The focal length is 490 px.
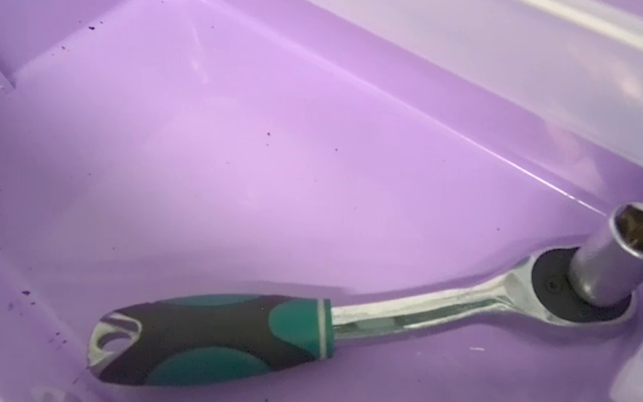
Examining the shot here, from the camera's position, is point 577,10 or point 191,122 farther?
point 191,122

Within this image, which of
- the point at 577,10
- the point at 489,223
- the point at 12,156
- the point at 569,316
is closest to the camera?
the point at 577,10

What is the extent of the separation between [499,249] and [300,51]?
4.93 inches

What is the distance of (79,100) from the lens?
0.22 metres

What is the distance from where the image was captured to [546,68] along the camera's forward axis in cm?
10.5

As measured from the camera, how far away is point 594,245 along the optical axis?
0.13 meters

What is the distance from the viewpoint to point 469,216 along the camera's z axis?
17.4 centimetres

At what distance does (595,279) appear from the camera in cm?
13.3

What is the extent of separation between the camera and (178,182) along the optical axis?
7.65 inches

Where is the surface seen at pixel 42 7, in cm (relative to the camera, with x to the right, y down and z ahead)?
(-12.4, -8.0, 23.4)

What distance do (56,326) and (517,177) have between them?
6.63 inches

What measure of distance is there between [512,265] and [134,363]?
121 millimetres

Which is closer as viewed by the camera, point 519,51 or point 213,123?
point 519,51

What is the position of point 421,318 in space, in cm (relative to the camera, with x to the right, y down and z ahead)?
(3.2, 3.4, 15.0)

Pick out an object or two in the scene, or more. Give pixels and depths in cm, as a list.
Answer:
- ratchet [336, 316]: 15.1 cm
- purple toolbox [260, 158]: 19.8 cm

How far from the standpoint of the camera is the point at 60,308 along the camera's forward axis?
168mm

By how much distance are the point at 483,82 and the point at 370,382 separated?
88 mm

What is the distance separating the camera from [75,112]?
22.0 cm
